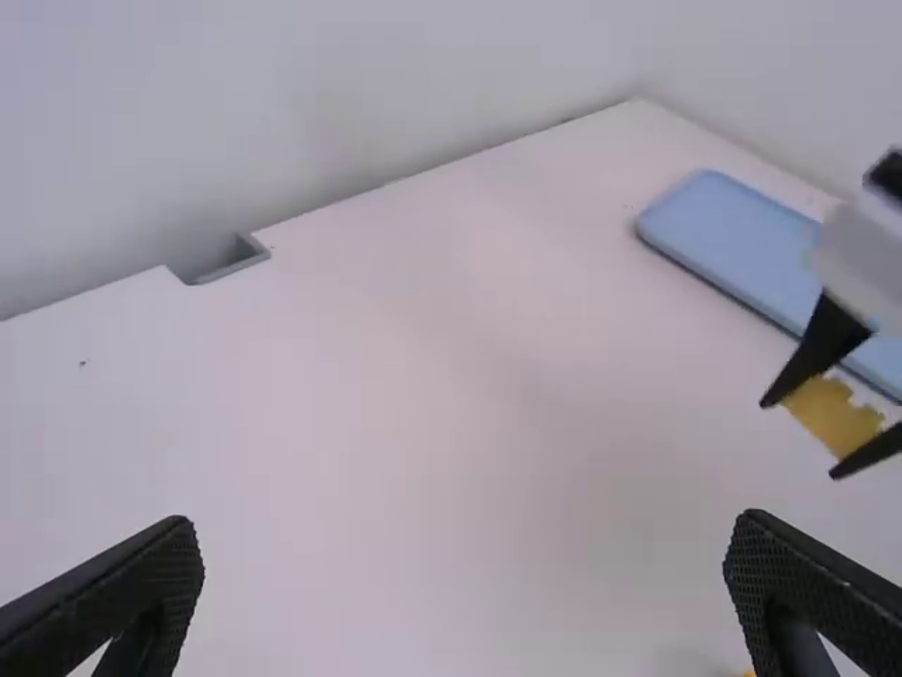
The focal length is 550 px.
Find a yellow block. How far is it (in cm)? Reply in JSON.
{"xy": [819, 405], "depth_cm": 22.0}
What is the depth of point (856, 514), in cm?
37.4
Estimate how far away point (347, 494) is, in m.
0.29
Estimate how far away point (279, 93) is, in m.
0.39
